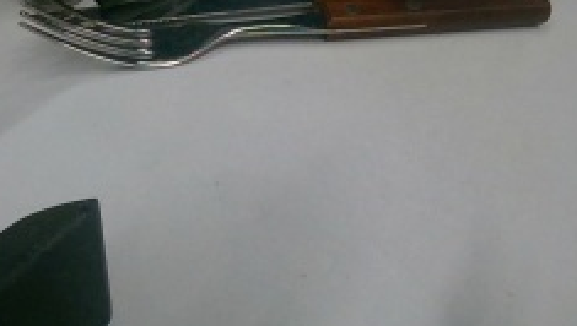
[INFO] depth to point 165,158: 0.17 m.
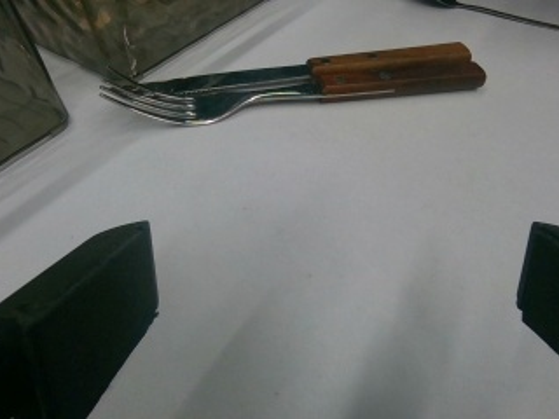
[INFO] depth to point 290,374: 0.12 m.
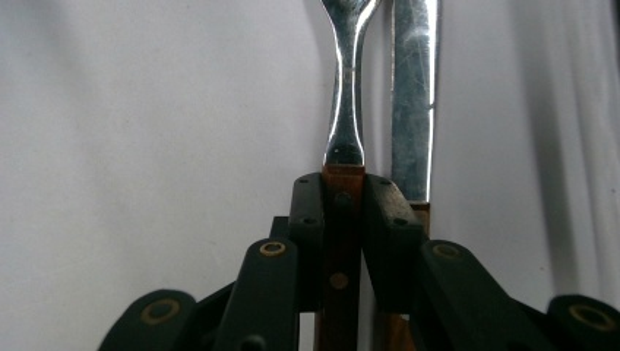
[INFO] depth to point 489,53: 0.10 m.
